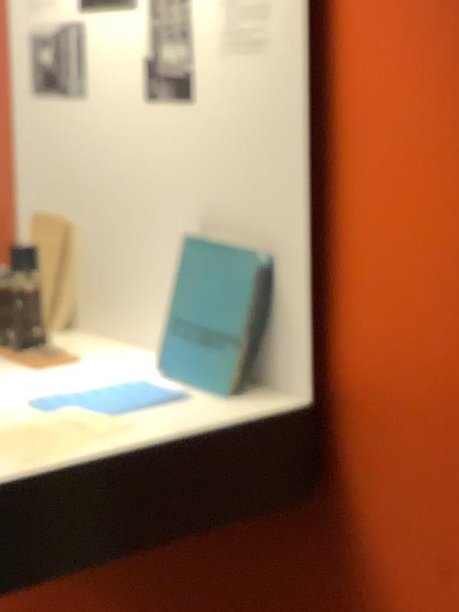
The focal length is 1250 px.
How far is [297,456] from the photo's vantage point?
194cm

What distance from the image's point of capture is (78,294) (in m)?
2.46

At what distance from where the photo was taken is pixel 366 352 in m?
1.85

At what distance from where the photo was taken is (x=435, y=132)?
169cm

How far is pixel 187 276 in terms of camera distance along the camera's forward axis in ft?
6.66

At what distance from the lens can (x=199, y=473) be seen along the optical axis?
1.82 m

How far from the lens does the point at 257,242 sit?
198cm
